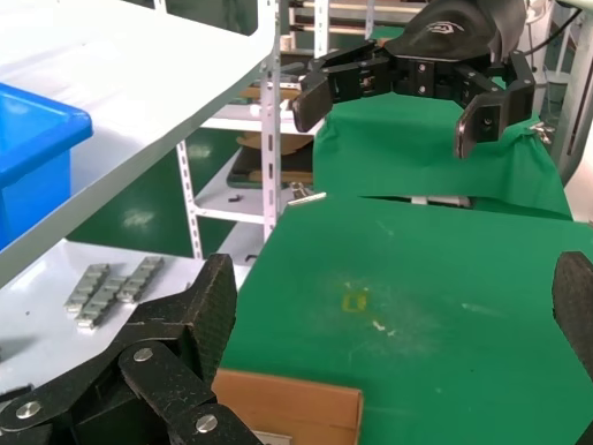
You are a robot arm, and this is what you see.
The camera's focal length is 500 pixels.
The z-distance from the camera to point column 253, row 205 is 1.794 m.
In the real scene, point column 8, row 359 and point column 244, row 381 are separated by 0.449 m, point to point.
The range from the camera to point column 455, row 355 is 0.593 m.
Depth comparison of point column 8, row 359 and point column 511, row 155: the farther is point column 511, row 155.
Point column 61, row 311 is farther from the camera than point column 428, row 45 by 0.523 m.
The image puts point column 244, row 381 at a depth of 0.526 m.
